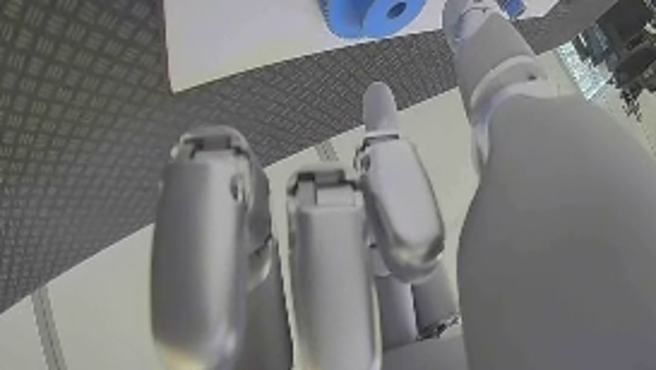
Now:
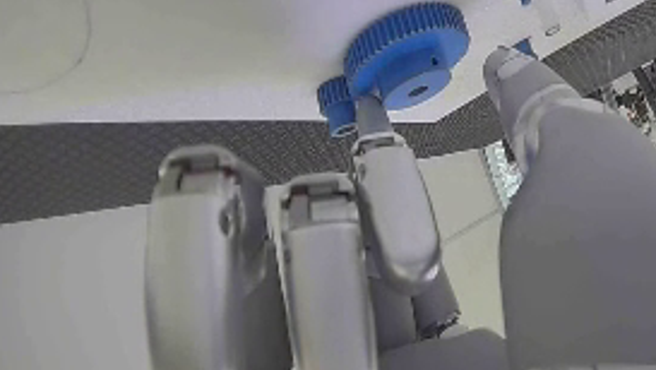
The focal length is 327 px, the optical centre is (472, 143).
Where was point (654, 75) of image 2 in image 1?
out of view
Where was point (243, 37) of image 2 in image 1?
out of view
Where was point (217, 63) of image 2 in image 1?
out of view
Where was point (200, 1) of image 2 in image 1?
out of view
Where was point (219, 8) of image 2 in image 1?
out of view
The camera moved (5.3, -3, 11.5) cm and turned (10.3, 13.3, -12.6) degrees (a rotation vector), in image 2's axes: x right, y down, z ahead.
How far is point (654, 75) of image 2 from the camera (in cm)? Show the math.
Same point in image 1: out of view, so can't triangulate
Depth: about 72.1 cm
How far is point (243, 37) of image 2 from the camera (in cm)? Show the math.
Same point in image 1: out of view, so can't triangulate
Depth: about 9.3 cm
